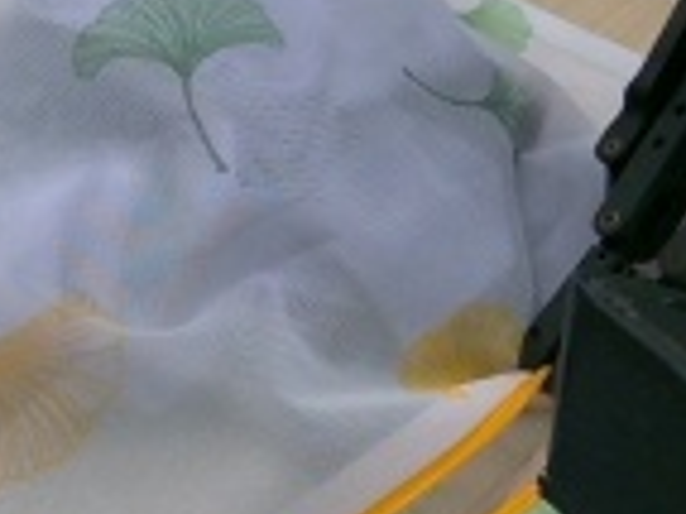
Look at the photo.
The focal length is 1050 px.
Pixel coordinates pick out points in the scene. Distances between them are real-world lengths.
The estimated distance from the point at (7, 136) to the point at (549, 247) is 162 mm.
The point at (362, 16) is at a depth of 297 mm.
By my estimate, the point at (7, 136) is 259 mm from the camera.
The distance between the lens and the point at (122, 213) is 263 mm.
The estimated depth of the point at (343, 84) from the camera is 289 mm.
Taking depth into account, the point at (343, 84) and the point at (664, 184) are 89 mm apart.
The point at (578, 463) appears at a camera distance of 103 mm.
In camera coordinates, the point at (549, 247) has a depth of 325 mm.
